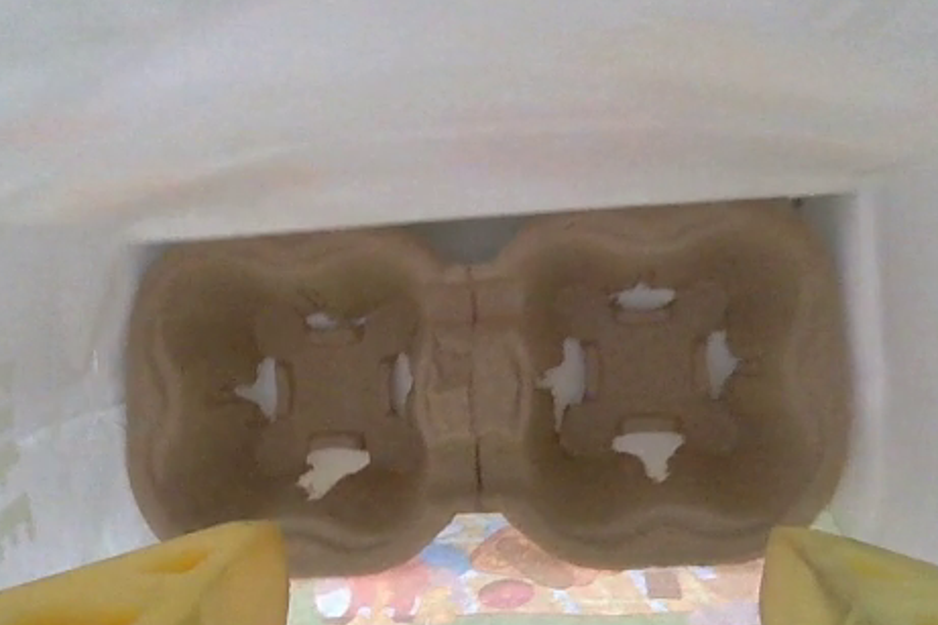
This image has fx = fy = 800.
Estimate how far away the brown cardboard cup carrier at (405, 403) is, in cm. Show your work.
Real size ≈ 21.4 cm
Endpoints: (127, 423), (852, 373)
Apparent size = √((852 − 127)² + (423 − 373)²) = 727 px
Distance = focal length × real size ÷ apparent size = 800 × 21.4 ÷ 727 = 23.5 cm
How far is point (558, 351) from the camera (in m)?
0.257
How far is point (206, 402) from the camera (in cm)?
25.0
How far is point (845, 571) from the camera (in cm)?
7.8
